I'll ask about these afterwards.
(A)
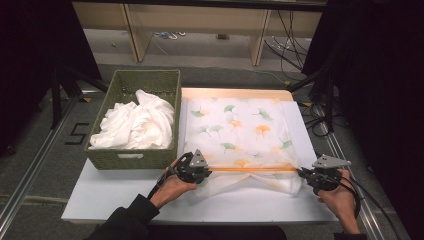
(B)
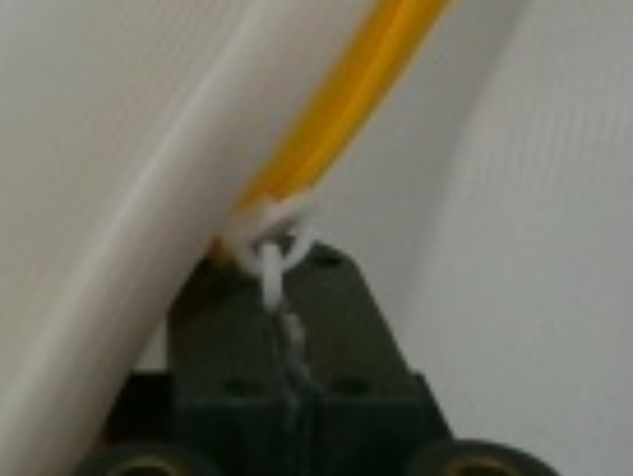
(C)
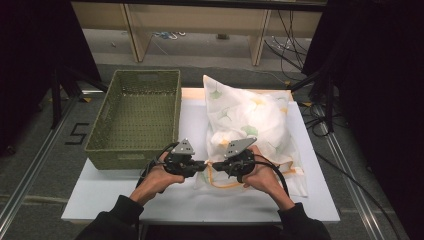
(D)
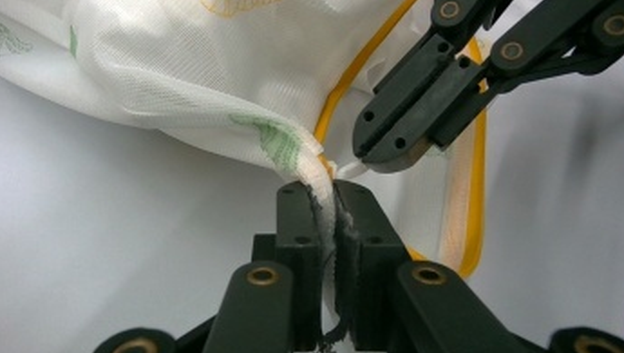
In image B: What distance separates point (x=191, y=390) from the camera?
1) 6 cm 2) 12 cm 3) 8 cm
3
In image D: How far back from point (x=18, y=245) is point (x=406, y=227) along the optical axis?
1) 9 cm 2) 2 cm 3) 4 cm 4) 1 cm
3
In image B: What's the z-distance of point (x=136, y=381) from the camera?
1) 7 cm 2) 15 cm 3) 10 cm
3
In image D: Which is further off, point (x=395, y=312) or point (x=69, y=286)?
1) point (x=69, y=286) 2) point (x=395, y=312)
1
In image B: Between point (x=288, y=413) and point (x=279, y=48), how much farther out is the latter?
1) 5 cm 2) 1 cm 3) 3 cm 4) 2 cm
3
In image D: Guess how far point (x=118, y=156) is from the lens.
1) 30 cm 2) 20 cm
2
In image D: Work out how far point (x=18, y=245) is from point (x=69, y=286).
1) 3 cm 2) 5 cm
1
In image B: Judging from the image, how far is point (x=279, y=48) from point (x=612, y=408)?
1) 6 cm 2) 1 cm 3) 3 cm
1
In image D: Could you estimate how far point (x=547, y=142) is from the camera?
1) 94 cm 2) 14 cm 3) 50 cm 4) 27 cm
4
